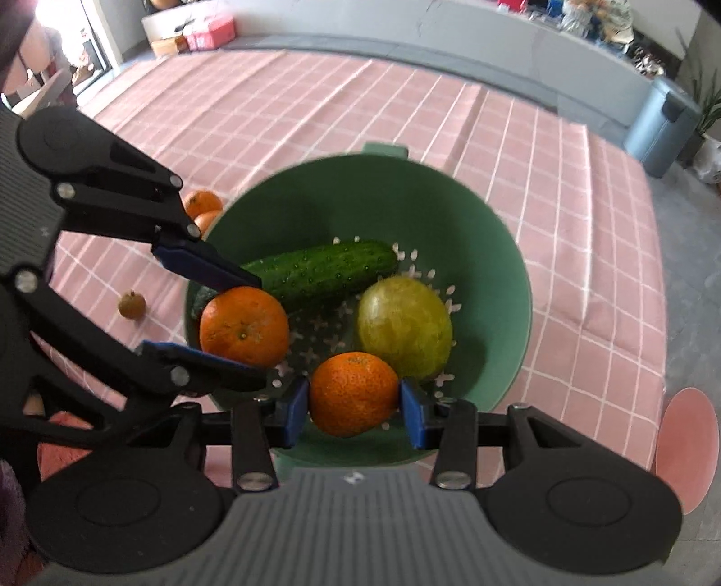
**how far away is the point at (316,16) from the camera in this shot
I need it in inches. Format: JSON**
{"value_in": 51}

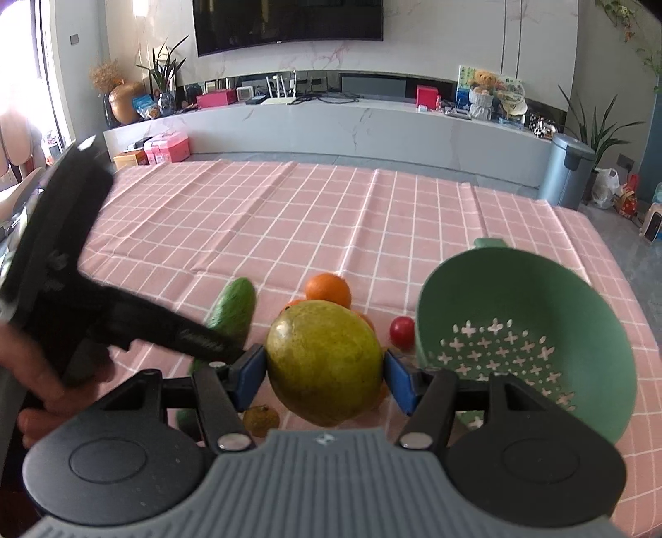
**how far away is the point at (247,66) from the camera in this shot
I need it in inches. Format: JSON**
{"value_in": 66}

